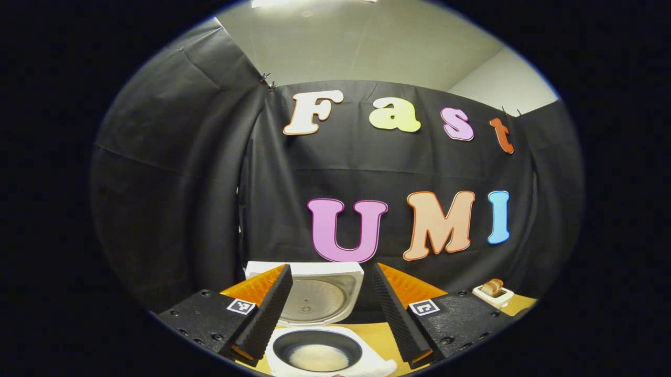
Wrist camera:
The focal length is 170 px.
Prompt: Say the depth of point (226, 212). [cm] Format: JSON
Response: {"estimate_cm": 52.0}

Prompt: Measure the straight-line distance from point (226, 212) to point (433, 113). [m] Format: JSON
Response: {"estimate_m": 1.020}

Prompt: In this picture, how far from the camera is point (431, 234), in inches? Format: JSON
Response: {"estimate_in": 21.3}

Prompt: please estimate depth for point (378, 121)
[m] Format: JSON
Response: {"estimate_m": 0.654}

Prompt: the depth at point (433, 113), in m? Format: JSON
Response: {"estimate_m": 0.624}

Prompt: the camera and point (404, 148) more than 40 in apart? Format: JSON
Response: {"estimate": false}

